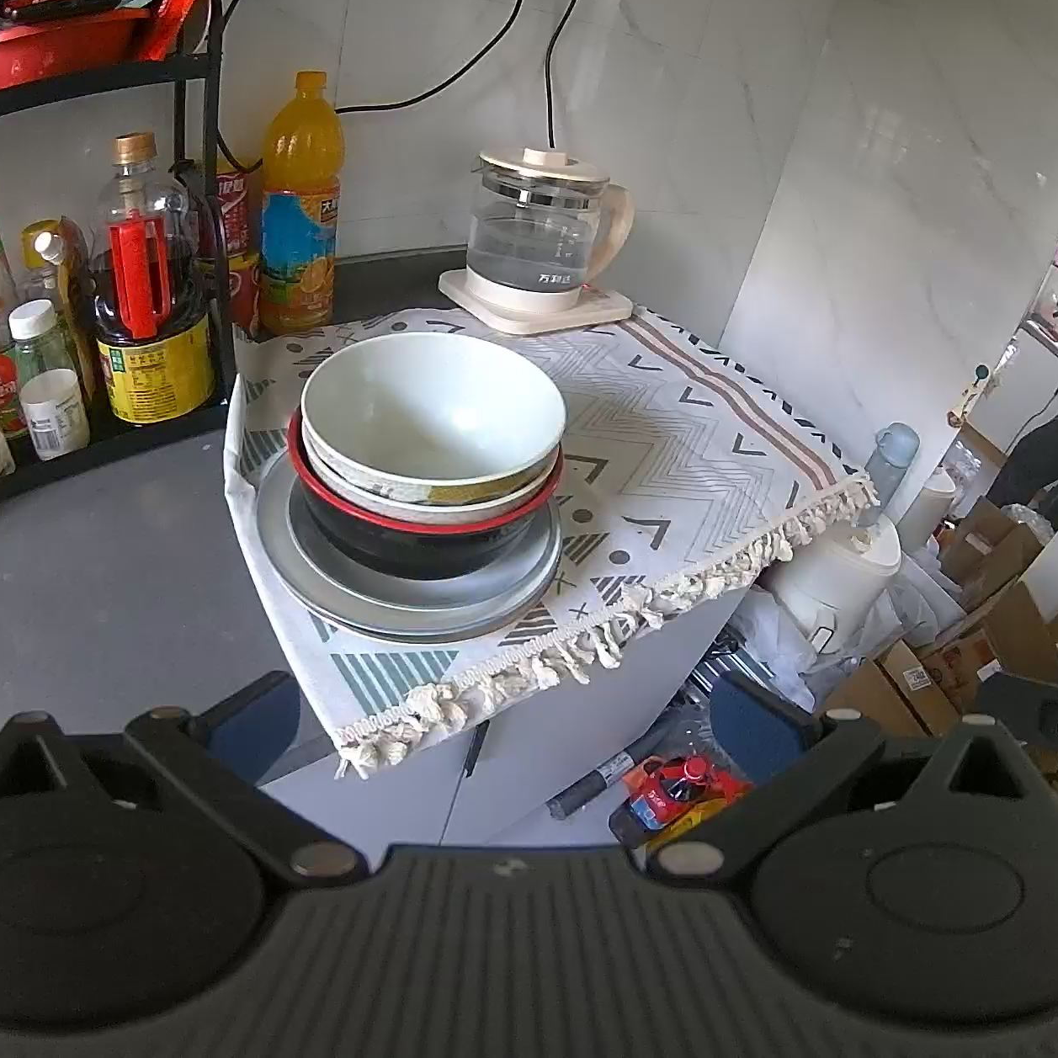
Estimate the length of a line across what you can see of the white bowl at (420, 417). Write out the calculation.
Physical size ~ 15.6 cm
Edges: (302, 410), (563, 426)
Apparent size = sqrt((563 - 302)**2 + (426 - 410)**2) = 261 px
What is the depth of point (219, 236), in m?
0.405
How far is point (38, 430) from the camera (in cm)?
41.0
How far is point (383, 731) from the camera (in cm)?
35.3
